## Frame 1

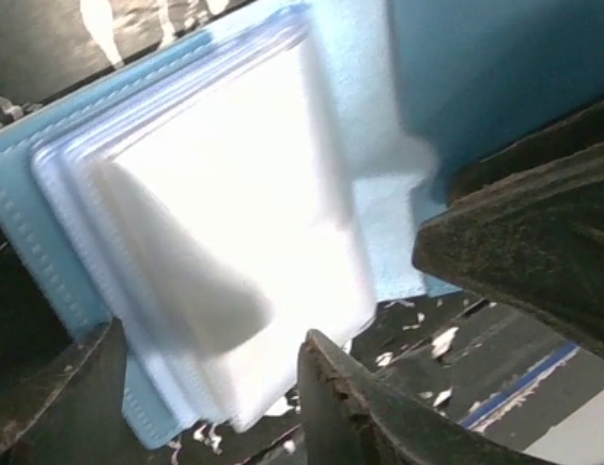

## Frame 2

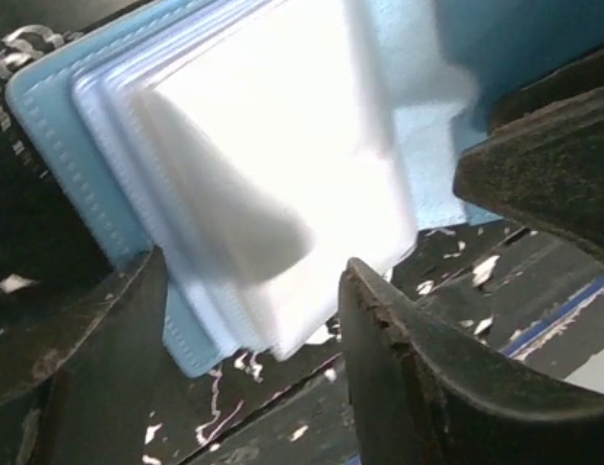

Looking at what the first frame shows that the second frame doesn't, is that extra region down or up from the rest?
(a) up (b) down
(a)
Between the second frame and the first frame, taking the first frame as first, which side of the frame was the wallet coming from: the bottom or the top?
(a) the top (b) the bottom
(b)
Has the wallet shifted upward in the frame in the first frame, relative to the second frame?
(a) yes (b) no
(b)
